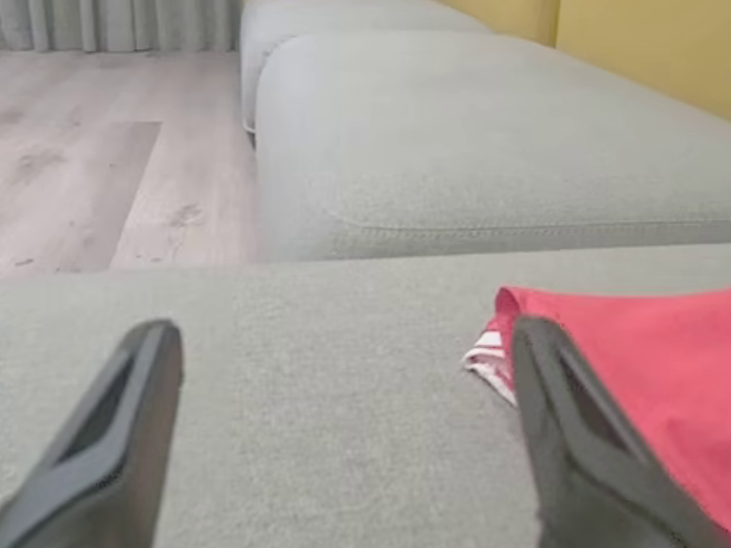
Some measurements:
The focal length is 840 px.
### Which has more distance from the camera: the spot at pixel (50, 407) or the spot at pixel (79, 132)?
spot at pixel (79, 132)

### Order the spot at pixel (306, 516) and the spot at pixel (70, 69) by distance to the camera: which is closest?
spot at pixel (306, 516)

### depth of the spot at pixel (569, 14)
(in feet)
5.3

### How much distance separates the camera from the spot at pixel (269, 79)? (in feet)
4.7

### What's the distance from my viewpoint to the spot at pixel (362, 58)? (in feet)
4.1

